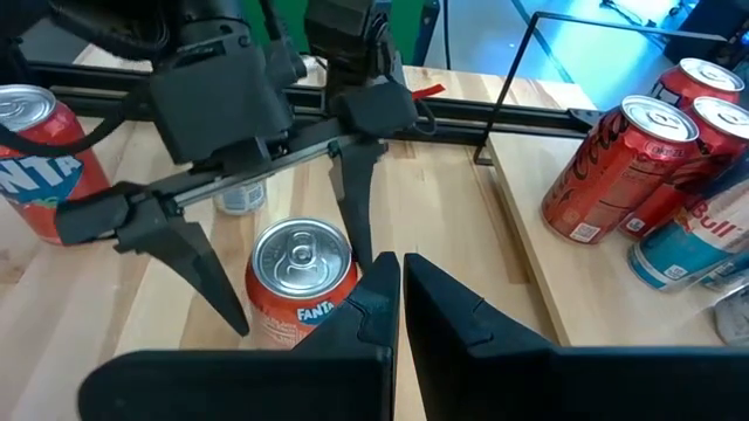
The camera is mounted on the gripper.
Suppose a toy car drives from the blue can at (x=703, y=237) straight to the photo's right side. Does it have to cross the middle of the photo? no
Tearing strips off a print of this image starting at its top, which of the blue can at (x=703, y=237) or the red cola can at (x=638, y=145) is torn away first? the red cola can
